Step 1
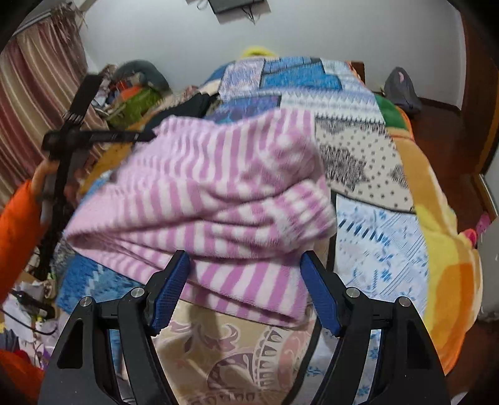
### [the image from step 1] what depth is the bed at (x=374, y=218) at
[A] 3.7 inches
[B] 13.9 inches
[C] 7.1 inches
C

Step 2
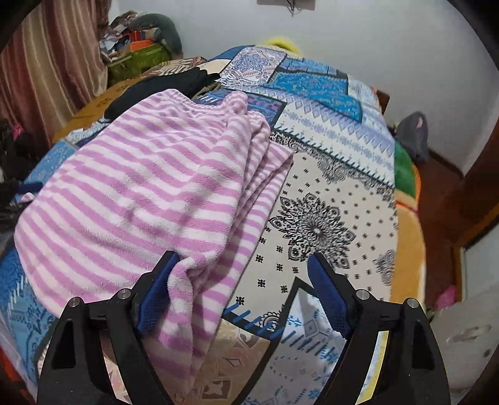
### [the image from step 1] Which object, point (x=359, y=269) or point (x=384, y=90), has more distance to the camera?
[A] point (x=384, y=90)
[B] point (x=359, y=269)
A

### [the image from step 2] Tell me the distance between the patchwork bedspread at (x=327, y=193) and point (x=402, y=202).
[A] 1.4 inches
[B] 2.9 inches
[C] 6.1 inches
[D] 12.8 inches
C

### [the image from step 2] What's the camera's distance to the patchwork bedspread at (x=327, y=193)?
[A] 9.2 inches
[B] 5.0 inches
A

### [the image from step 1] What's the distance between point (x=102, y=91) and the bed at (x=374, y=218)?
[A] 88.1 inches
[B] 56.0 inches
A

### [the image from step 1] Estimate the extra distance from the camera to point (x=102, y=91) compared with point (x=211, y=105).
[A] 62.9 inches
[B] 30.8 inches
B

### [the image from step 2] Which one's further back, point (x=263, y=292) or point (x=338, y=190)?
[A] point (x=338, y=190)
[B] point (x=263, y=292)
A

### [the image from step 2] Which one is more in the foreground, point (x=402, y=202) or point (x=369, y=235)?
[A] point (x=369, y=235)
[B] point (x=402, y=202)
A

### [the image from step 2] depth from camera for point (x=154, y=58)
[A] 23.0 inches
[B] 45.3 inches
B

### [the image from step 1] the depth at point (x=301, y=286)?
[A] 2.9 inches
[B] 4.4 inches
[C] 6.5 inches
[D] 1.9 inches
B

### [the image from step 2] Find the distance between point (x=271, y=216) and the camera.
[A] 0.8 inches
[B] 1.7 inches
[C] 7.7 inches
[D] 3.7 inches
C

